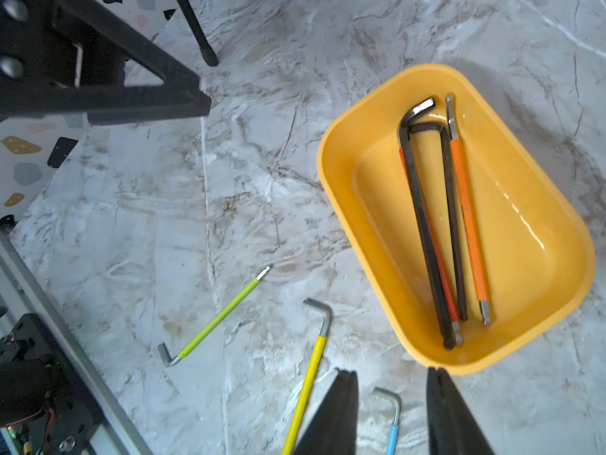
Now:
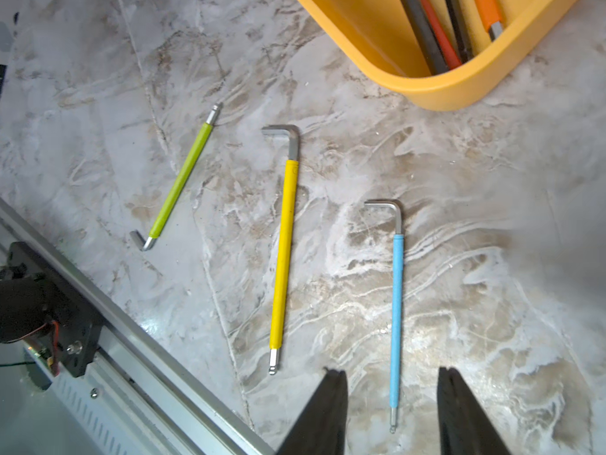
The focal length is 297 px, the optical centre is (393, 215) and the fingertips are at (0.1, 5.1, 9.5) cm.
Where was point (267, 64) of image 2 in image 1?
[317, 249]
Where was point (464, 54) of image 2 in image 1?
[461, 314]
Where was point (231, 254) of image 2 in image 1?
[250, 394]
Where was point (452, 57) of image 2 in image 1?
[454, 316]
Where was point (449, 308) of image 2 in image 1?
out of view
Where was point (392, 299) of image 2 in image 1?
out of view
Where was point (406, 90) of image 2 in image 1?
[426, 359]
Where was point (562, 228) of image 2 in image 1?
out of view
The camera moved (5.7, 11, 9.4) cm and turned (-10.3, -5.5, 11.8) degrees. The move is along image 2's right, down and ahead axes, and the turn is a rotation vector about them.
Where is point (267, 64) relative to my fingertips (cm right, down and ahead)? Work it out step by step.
Same point in image 1: (317, 249)
Lens distortion: small, but non-square pixels can throw off triangulation
Estimated depth ≈ 25.4 cm
Right of the camera ≈ -10.8 cm
Down from the camera ≈ -12.0 cm
Offset = (right, down, depth) - fingertips = (-10.8, -12.0, 25.4) - (0.1, 5.1, 9.5) = (-10.9, -17.1, 15.9) cm
If I closed now, would that point be between the fingertips? no
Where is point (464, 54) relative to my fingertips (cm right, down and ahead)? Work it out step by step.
Same point in image 1: (461, 314)
Lens distortion: small, but non-square pixels can throw off triangulation
Estimated depth ≈ 18.6 cm
Right of the camera ≈ 4.4 cm
Down from the camera ≈ -9.4 cm
Offset = (right, down, depth) - fingertips = (4.4, -9.4, 18.6) - (0.1, 5.1, 9.5) = (4.3, -14.5, 9.1) cm
If I closed now, would that point be between the fingertips? no
